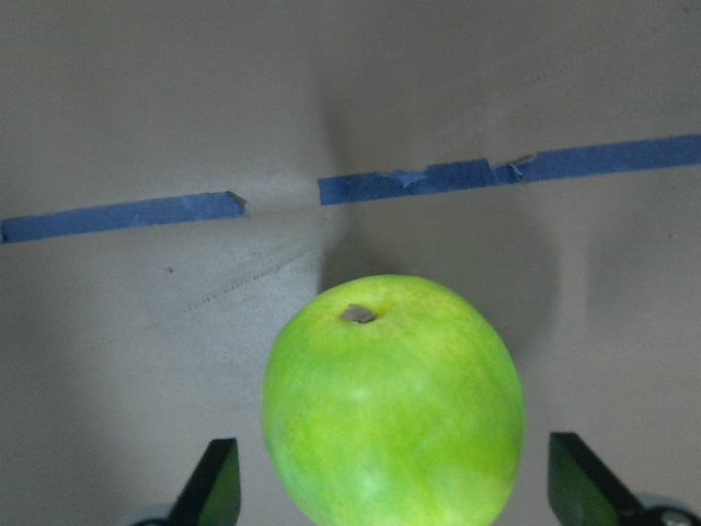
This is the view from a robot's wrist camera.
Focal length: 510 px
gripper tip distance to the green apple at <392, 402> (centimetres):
3.1
